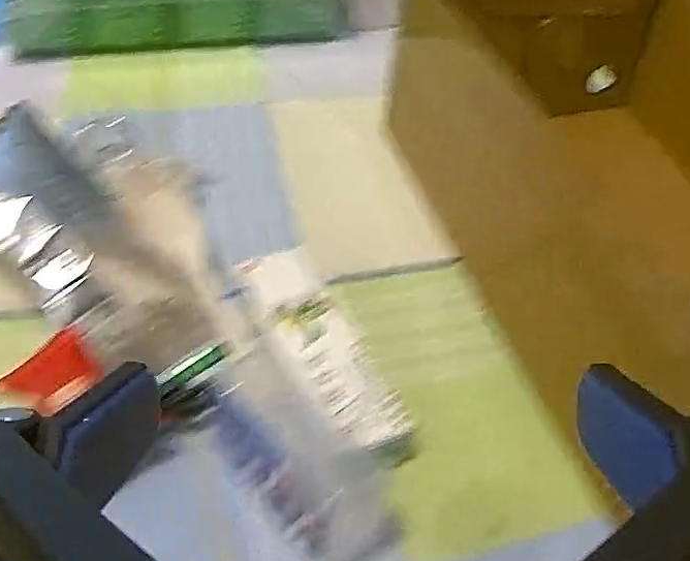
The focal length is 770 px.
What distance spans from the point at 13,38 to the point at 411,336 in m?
0.377

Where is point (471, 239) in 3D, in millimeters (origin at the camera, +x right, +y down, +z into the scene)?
(70, -23, 427)

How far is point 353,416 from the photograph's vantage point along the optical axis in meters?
0.339

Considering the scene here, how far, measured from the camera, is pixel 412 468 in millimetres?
351

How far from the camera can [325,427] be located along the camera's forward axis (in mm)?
335

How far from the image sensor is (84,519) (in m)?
0.075

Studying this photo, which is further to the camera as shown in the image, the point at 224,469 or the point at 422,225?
the point at 422,225

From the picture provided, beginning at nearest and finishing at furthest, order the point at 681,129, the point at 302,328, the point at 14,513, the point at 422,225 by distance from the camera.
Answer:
the point at 14,513
the point at 302,328
the point at 422,225
the point at 681,129

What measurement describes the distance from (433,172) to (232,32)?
0.222 m

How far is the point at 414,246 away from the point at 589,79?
215 millimetres

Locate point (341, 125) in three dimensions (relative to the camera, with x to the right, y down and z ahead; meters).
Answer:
(-0.003, -0.108, 0.535)

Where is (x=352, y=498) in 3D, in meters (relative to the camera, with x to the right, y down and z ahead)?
(0.003, 0.093, 0.322)

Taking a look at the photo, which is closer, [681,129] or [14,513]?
[14,513]

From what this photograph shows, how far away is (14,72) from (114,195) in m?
0.215

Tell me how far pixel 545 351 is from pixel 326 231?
154 millimetres

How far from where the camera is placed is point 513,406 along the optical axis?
0.382 meters

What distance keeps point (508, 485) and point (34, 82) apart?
432 mm

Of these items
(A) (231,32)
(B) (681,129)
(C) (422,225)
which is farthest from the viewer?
(A) (231,32)

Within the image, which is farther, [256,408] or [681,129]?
[681,129]

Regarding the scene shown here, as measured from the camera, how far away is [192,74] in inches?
22.02

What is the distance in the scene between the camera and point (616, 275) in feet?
0.977

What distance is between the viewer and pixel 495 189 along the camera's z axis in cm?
38.5

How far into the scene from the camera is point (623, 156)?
1.780ft
